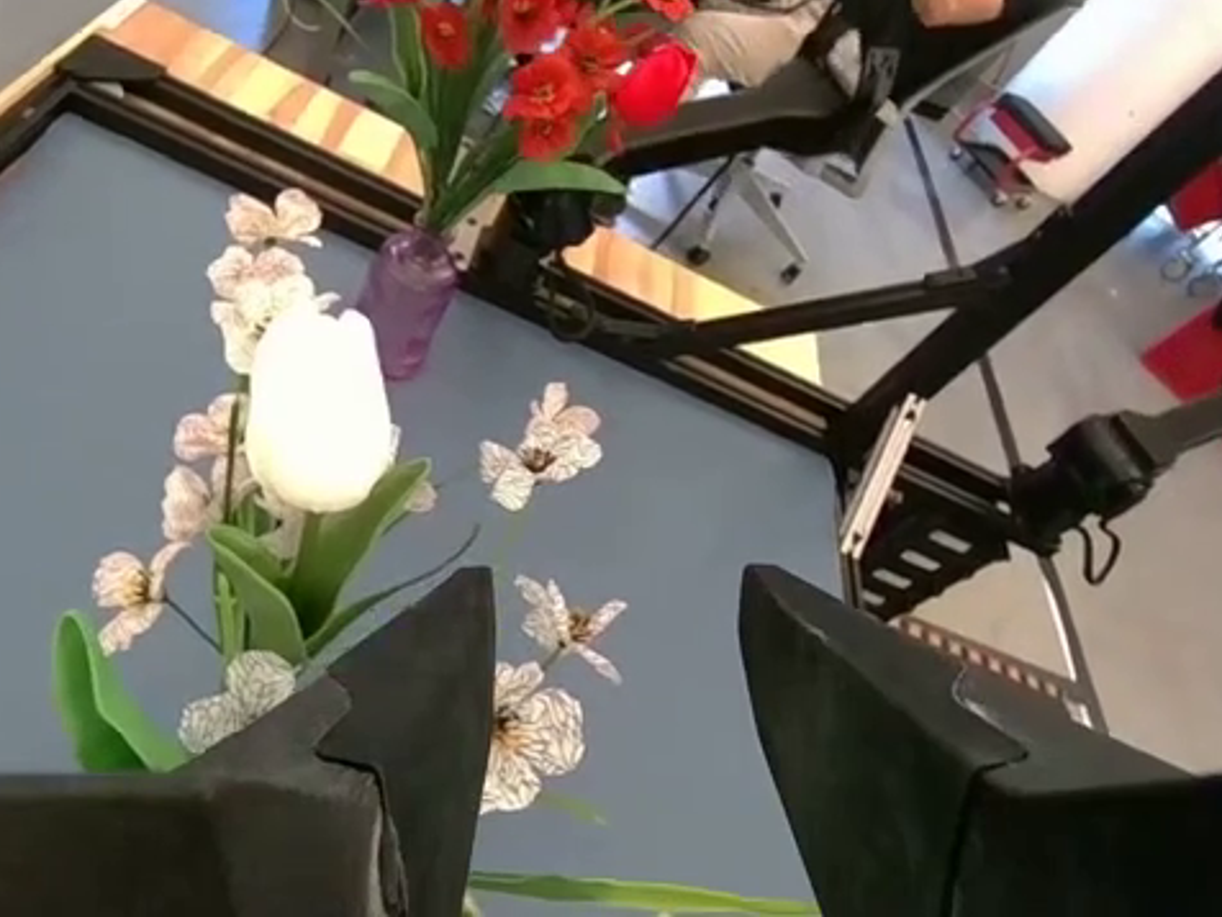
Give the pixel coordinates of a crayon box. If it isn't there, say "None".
None
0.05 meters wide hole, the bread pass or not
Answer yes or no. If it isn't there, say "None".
None
